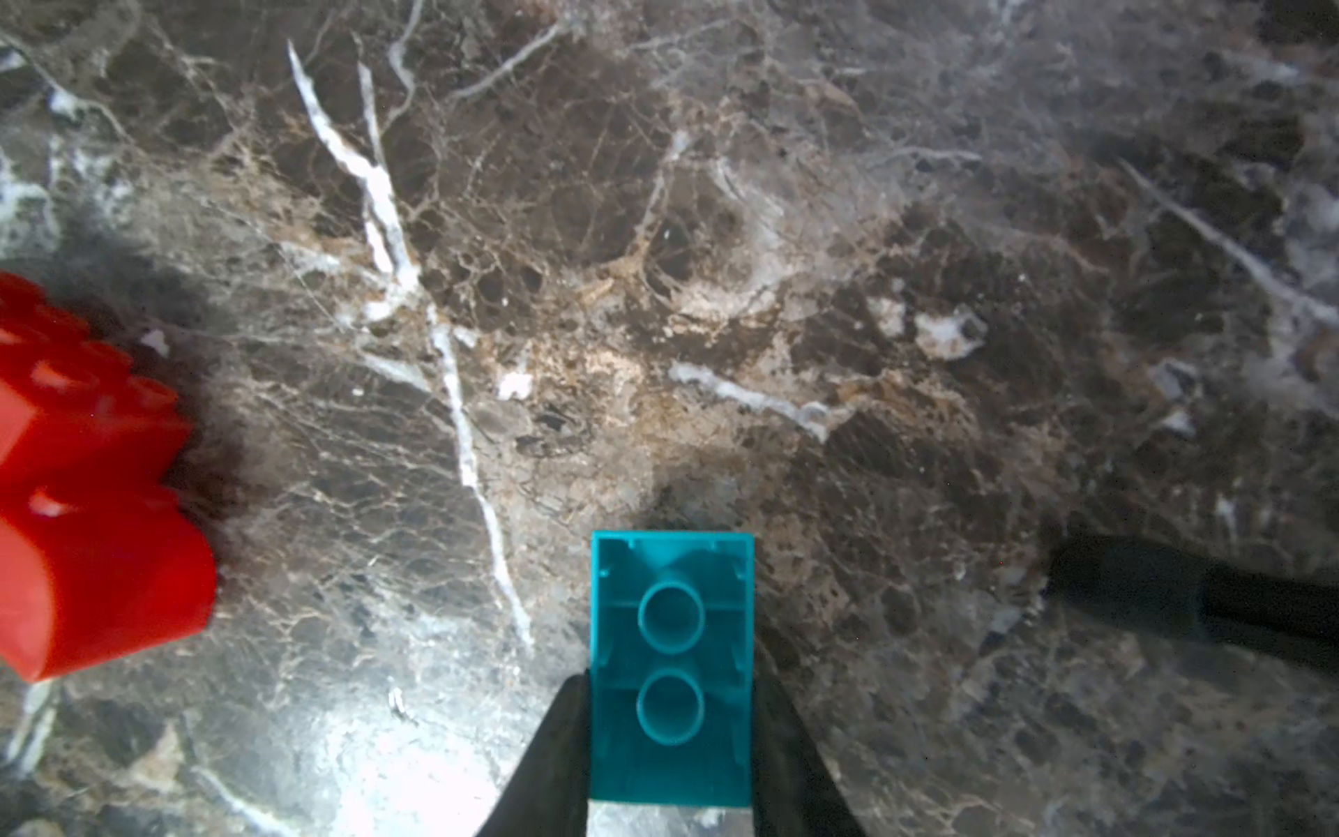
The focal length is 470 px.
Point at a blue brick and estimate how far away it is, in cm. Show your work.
Location: (671, 582)
Opposite edges: (591, 668), (752, 669)
Apparent size = √((752 - 591)² + (669 - 668)²) = 161 px
True size ≈ 3.1 cm
Depth = focal length × true size / apparent size = 470 × 3.1 / 161 = 9.0 cm
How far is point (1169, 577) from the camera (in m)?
0.09
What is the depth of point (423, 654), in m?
0.12
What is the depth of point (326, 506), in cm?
12.1
